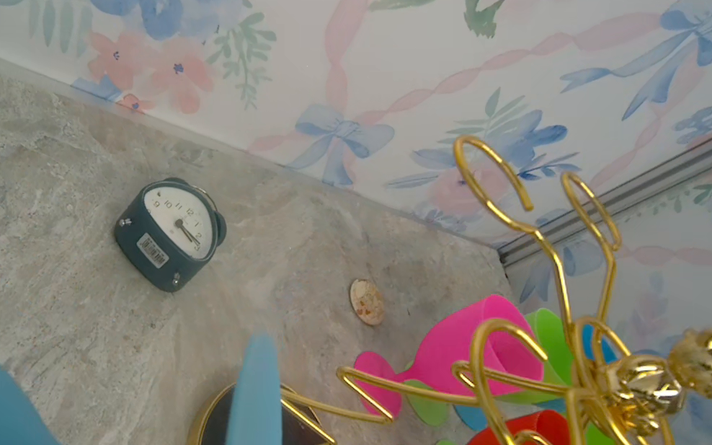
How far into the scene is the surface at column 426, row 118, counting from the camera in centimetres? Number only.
68.9
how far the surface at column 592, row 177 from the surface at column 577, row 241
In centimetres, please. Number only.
13.1
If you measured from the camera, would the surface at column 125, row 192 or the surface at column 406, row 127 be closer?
surface at column 125, row 192
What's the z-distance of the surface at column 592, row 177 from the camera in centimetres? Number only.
91.0
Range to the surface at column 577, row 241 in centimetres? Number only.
99.4
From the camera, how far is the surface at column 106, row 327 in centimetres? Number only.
37.2
